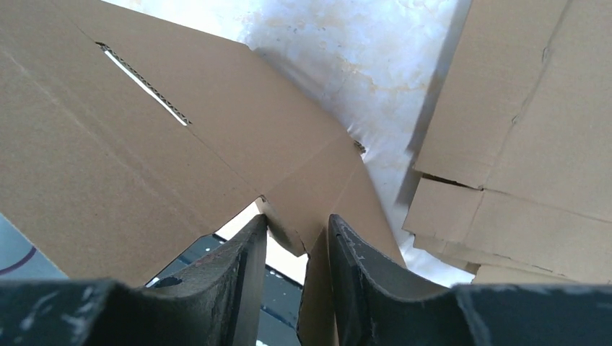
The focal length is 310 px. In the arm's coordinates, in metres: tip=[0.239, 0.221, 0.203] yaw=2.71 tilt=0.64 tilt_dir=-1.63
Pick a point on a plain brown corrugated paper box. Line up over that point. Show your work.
Plain brown corrugated paper box: pixel (517, 144)
Where the gripper would land: (297, 218)
Offset right in the image ≈ 0.145 m
Offset up in the image ≈ 0.016 m
Image right, in the arm's axes = (cos(yaw), sin(yaw)) = (cos(2.71), sin(2.71)) = (-0.908, 0.418)
Image up, in the arm's axes = (-sin(yaw), cos(yaw)) = (-0.418, -0.908)
Move = offset right × image right + offset up × image up = 0.145 × (-0.908, 0.418) + 0.016 × (-0.418, -0.908) = (-0.138, 0.046) m
Goal = tip + move = (0.239, 0.221) + (-0.138, 0.046) = (0.101, 0.267) m
Length of the move = √((-0.138)² + 0.046²) = 0.145 m
Lined up before moving (within 0.02 m)? 0.145 ≥ 0.02, so no
